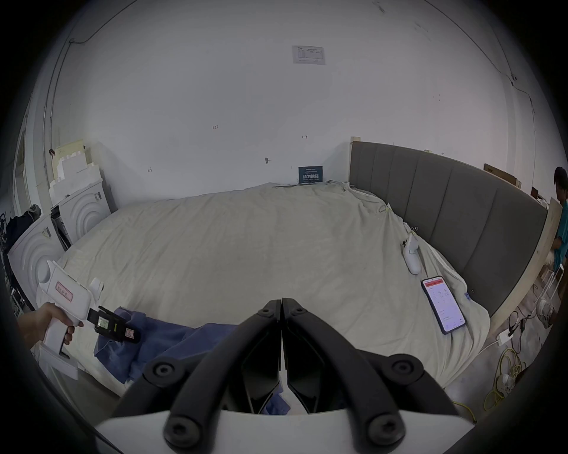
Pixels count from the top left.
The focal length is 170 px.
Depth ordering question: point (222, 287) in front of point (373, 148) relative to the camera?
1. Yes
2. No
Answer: 1
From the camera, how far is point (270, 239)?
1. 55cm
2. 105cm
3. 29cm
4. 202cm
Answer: 1
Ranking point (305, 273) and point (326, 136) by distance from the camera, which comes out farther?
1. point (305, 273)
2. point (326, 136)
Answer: 2
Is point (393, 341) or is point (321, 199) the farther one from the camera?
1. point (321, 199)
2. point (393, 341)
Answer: 1
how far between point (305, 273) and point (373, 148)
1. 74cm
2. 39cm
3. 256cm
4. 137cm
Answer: 1
